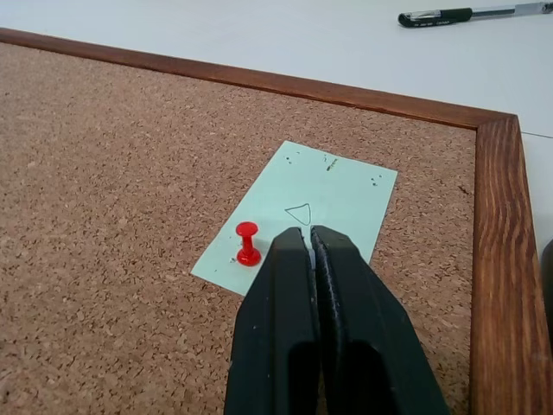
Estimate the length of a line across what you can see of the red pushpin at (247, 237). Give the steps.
Physical size ≈ 1.5 cm
Edge pixels: (247, 221), (249, 265)
Apparent size = √((249 − 247)² + (265 − 221)²) = 44 px
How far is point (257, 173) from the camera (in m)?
0.139
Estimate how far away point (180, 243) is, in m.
0.115
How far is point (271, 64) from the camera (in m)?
0.233
